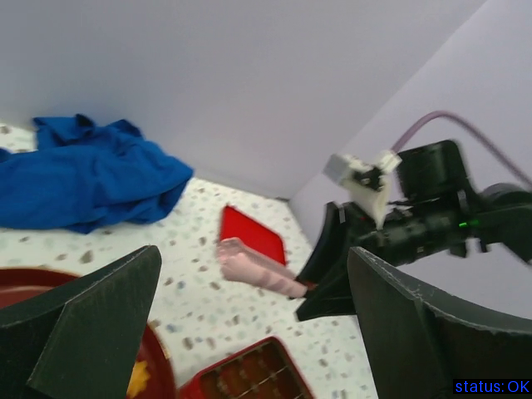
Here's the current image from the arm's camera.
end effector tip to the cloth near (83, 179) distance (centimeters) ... 41
